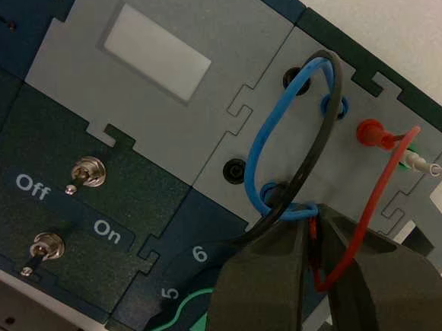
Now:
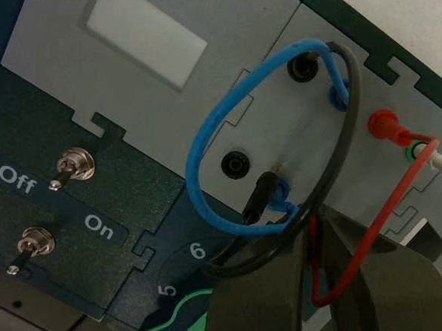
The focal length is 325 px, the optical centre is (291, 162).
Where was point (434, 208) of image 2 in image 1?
[419, 210]
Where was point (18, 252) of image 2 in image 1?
[30, 256]
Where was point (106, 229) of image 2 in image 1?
[114, 234]
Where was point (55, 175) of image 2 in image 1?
[69, 182]
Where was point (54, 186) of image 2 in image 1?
[70, 190]
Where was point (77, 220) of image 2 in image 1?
[87, 225]
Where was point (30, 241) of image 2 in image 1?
[41, 246]
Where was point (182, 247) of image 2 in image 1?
[185, 251]
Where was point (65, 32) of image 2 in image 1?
[83, 52]
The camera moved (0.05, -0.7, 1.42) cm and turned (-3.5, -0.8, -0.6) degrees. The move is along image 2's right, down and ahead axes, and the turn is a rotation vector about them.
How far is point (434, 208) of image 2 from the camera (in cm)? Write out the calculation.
Match in image 1: (419, 210)
Lens distortion: small
Without the rotation = (419, 210) rotated by (3.5, 0.8, 0.6) degrees = (423, 191)
Shift in y = 191 - 208 = -17 px
Pixels from centre = 191 - 162 = 29 px
Depth = (focal length * move down - pixels from centre * move ahead) / shift = (325 * (-0.7) - 29 * 1.42) / (-17) = (-227.5 - 41.18) / (-17) = -268.68 / (-17) = 15.8 cm
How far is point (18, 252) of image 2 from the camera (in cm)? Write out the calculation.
Match in image 1: (30, 256)
Lens distortion: small
Without the rotation = (30, 256) rotated by (3.5, 0.8, 0.6) degrees = (40, 231)
Shift in x = 40 - 18 = 22 px
Pixels from centre = 40 - 291 = -251 px
Depth = (focal length * move right - pixels from centre * move ahead) / shift = (325 * 0.05 - (-251) * 1.42) / 22 = (16.25 - (-356.42)) / 22 = 372.67 / 22 = 16.9 cm
